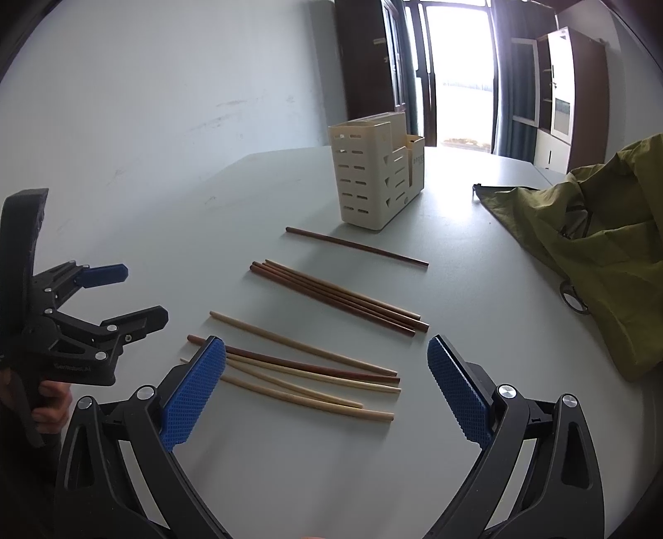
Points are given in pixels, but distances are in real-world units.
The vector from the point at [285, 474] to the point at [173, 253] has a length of 38.7 centimetres.
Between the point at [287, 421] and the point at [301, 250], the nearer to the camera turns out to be the point at [287, 421].
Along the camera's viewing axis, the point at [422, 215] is 35.4 centimetres out.
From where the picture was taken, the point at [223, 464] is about 12.7 centimetres away.
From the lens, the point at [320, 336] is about 21.3 centimetres away.
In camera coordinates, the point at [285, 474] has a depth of 12.2 centimetres.
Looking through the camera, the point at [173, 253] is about 37.9 centimetres away.
